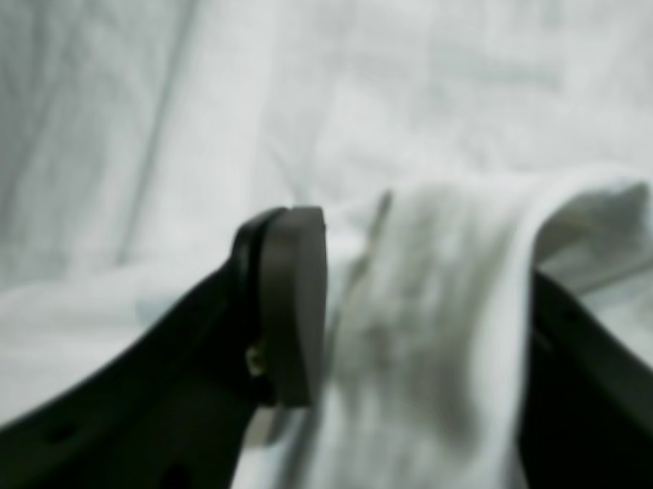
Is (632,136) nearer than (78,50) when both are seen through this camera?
Yes

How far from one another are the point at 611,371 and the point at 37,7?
29.5cm

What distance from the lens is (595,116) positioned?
0.13m

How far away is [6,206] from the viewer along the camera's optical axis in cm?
21.9

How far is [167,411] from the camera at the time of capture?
0.07 metres

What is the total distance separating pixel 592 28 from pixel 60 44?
22.9cm

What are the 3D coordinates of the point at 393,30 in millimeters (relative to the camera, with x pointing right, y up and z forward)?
(24, 76, 168)

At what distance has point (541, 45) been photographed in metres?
0.15

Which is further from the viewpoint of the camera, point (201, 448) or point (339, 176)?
point (339, 176)

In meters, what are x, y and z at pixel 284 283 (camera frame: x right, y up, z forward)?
(-0.007, -0.007, 0.086)

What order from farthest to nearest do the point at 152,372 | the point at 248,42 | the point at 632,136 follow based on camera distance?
the point at 248,42 > the point at 632,136 > the point at 152,372

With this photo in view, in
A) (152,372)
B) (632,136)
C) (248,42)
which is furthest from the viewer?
(248,42)

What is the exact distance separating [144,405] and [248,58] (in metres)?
0.15

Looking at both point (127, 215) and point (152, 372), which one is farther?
point (127, 215)

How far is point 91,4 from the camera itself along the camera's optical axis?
0.24 meters

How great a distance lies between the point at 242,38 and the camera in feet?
0.62

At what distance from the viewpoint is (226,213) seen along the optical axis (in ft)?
0.56

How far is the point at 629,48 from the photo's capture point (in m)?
0.14

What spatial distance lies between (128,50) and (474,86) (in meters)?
0.15

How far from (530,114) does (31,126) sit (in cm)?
21.3

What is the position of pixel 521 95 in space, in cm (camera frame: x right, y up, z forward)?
(6.2, 4.7, 14.4)

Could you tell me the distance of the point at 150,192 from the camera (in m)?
0.19

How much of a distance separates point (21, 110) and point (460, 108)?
0.659 ft
